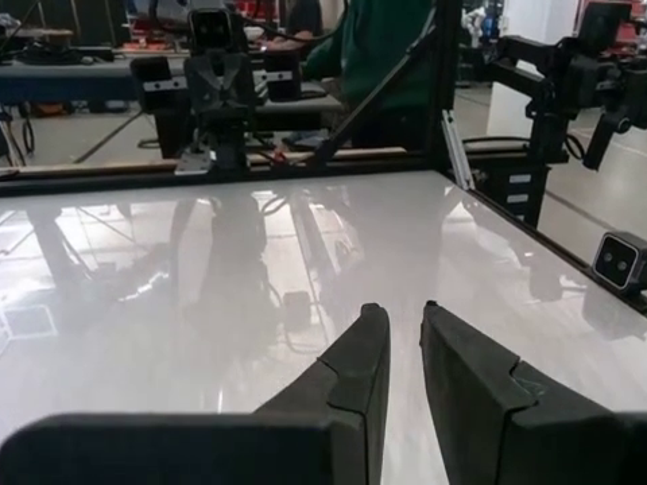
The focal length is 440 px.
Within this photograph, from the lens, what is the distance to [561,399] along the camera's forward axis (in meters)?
0.058

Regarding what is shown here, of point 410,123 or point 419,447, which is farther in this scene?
point 410,123

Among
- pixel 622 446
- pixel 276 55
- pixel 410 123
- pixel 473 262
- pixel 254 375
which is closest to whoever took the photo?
pixel 622 446

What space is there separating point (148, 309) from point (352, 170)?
1.489 feet

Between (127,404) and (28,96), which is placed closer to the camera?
(127,404)

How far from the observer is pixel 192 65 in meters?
0.501

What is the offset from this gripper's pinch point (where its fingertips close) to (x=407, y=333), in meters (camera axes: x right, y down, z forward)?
(0.049, 0.055, 0.247)

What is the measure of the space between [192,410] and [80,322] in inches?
6.12

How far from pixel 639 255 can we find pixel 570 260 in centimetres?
8.5

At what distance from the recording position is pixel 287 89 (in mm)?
596

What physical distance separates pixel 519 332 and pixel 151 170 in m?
0.630

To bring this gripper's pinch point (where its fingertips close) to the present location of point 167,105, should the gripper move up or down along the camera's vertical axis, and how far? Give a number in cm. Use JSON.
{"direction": "up", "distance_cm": 18.2}

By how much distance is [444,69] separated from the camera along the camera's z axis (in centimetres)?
73.3

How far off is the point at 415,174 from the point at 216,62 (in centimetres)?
38.7

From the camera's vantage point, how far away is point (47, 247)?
516mm

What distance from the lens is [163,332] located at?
0.369 meters

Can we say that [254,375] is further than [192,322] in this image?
No

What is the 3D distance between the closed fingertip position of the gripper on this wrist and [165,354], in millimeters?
281

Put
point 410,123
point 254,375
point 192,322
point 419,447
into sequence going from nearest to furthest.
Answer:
1. point 419,447
2. point 254,375
3. point 192,322
4. point 410,123

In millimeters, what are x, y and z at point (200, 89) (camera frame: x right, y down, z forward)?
(-136, -172, 505)

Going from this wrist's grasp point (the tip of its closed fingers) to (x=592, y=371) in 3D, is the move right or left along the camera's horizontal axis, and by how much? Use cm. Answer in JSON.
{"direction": "right", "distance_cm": 18.0}

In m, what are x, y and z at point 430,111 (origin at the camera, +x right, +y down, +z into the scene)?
(0.193, -0.236, 0.769)

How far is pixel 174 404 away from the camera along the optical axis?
29.8 centimetres

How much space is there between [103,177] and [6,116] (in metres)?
0.567

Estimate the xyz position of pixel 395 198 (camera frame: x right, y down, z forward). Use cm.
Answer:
(10.9, -6.5, 64.3)

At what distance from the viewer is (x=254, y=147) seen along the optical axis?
30.78 inches

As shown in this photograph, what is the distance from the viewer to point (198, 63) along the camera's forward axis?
503mm
